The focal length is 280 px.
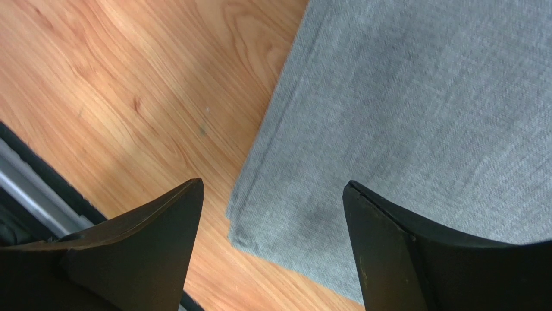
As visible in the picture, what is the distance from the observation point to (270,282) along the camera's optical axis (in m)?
0.193

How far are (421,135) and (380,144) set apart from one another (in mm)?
21

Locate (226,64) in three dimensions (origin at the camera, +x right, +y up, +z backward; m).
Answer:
(-0.025, 0.049, -0.151)

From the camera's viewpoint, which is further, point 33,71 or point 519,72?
point 33,71

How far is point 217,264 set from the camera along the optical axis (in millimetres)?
197

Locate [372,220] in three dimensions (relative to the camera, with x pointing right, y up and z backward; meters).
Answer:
(0.037, -0.024, -0.104)

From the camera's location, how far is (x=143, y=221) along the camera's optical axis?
3.63 inches

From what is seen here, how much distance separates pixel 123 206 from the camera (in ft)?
0.647

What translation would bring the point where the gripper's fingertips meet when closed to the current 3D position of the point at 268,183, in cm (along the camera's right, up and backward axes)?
(-0.2, 0.0, -1.9)

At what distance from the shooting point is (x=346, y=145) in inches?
5.98

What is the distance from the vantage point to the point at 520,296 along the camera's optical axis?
0.149 feet

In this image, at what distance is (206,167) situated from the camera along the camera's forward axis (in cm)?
17.4

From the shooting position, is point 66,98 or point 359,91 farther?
point 66,98

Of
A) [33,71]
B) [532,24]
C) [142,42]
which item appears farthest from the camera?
[33,71]

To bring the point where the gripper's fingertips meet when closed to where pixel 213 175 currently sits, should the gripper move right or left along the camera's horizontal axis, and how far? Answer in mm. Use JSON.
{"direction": "left", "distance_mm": 36}

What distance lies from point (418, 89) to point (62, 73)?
0.682 ft

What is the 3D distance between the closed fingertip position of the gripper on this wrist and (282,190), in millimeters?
20

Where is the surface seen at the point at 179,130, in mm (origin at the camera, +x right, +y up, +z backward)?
(-57, 15, -169)

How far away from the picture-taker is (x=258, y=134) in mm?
160

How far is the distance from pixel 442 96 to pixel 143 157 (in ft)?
0.577

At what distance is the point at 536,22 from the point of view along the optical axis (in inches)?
4.69

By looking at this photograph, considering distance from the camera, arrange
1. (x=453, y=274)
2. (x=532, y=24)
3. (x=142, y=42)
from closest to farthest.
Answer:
(x=453, y=274) → (x=532, y=24) → (x=142, y=42)

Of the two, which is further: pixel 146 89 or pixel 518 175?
pixel 146 89

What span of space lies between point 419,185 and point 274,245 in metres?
0.095

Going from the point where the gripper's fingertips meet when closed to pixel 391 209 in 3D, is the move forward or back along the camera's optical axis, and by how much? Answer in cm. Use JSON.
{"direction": "back", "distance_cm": 4.9}

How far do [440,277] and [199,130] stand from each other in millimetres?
139

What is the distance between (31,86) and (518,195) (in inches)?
11.56
